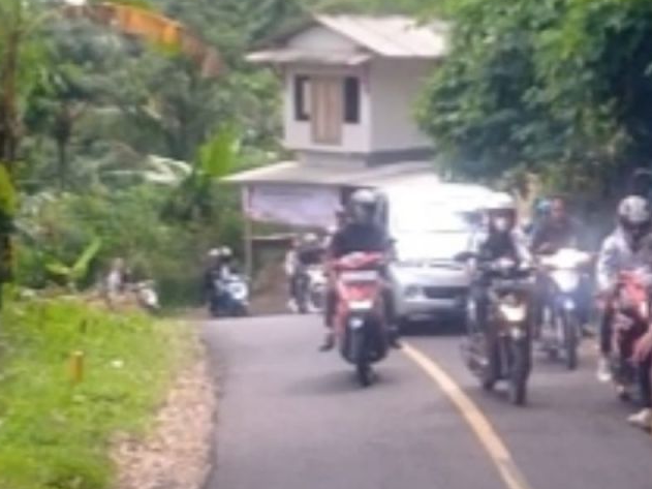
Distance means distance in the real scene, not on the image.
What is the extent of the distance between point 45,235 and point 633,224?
1054 cm

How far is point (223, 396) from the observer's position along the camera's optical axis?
59.5 feet

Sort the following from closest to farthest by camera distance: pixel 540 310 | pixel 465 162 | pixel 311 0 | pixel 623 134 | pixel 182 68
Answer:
pixel 540 310, pixel 623 134, pixel 465 162, pixel 182 68, pixel 311 0

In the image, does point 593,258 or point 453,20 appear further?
point 453,20

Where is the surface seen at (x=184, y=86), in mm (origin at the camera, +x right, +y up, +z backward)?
(-2971, 3322, -42792)

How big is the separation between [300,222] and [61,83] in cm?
1915

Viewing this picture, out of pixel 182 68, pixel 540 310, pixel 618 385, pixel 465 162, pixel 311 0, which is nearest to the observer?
pixel 618 385

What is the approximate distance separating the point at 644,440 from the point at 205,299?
27.5 m

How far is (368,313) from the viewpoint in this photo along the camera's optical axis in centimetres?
1820

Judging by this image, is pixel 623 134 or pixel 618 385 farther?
pixel 623 134

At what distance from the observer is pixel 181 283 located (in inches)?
1673

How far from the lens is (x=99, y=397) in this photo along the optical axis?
16.3 m

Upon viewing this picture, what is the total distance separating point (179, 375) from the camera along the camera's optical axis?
19.7m

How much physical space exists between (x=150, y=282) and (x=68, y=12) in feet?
62.3

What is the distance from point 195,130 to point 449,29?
11711mm

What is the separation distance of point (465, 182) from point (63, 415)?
1727 centimetres

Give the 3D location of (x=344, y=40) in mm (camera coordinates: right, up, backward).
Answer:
(420, 4591, -45784)

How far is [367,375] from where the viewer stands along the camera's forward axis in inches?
727

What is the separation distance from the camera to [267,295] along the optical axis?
4647 centimetres

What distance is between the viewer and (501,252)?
18.0 meters

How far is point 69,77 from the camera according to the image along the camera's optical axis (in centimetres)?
3242

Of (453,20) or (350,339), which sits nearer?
(350,339)

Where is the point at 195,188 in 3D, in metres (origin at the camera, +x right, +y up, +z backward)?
(-2.53, 1.09, -39.61)
